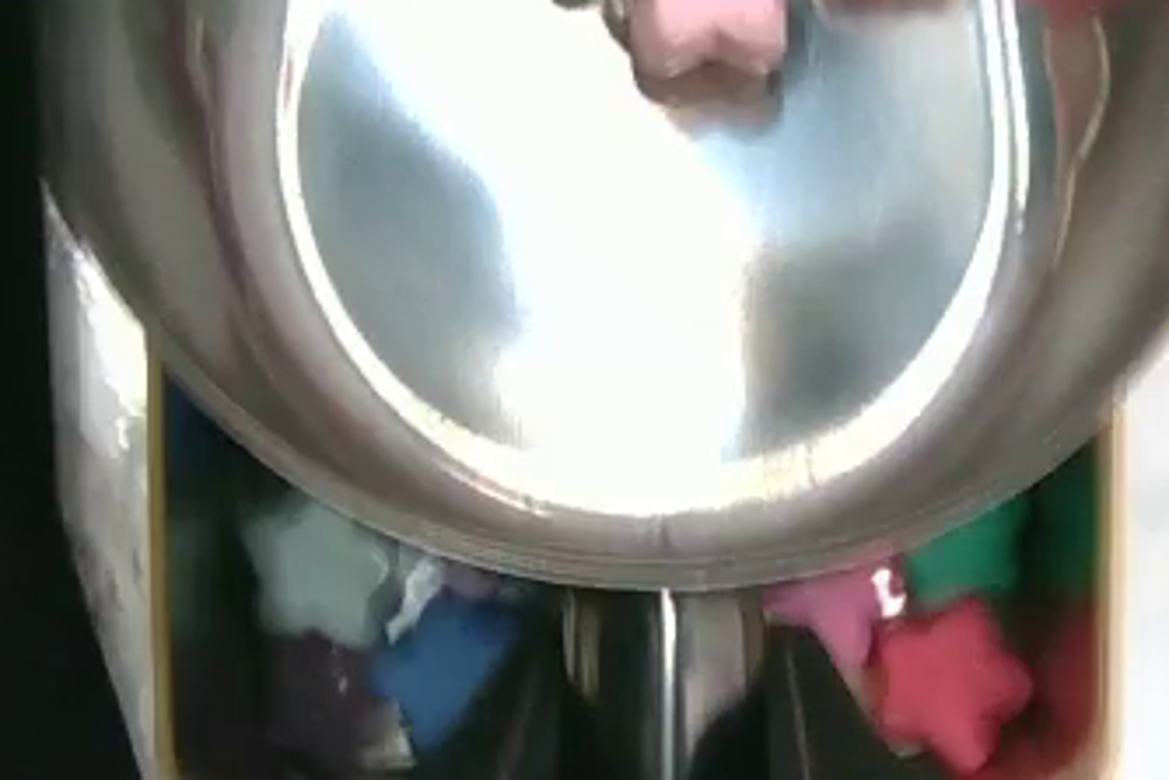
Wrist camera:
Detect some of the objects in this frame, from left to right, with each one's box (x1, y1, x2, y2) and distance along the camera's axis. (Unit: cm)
1. star-shaped candy: [242, 493, 396, 647]; 18.8 cm
2. star-shaped candy: [906, 497, 1029, 612]; 19.5 cm

